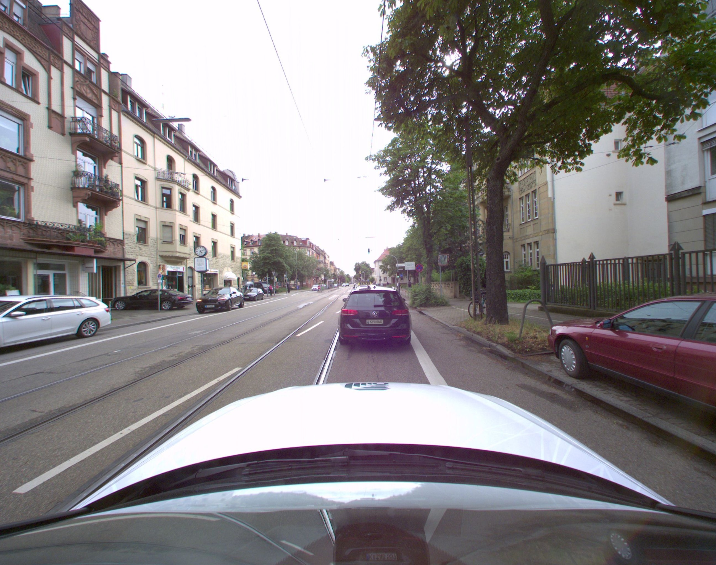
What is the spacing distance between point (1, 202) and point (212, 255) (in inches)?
768

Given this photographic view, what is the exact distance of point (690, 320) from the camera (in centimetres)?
289

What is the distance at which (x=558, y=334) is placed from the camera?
4.83 meters

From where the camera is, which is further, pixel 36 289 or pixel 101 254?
pixel 101 254

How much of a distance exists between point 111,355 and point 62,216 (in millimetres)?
16576

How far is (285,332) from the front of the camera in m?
8.63

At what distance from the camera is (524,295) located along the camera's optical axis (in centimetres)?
1779

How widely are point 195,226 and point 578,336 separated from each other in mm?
34492

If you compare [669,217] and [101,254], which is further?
[101,254]

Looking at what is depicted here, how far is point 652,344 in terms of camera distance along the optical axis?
3.14 metres

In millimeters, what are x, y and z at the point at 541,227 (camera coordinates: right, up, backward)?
(13656, 4049, -20450)

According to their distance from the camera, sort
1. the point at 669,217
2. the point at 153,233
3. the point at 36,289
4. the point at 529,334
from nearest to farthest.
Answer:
1. the point at 529,334
2. the point at 669,217
3. the point at 36,289
4. the point at 153,233

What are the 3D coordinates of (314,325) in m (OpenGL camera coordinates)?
(-1.78, -1.63, -9.78)

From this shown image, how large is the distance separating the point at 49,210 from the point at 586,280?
1074 inches

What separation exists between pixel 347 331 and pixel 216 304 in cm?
1461

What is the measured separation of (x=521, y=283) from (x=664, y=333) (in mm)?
20050

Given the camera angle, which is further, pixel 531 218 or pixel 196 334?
pixel 531 218

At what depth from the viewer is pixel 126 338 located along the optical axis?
29.2 ft

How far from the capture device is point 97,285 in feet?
60.9

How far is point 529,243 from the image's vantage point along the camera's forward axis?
22.2 metres

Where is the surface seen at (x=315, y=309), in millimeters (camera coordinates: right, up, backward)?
(-2865, -1720, -15999)

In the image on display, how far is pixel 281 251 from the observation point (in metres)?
61.6

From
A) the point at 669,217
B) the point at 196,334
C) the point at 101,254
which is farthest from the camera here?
the point at 101,254
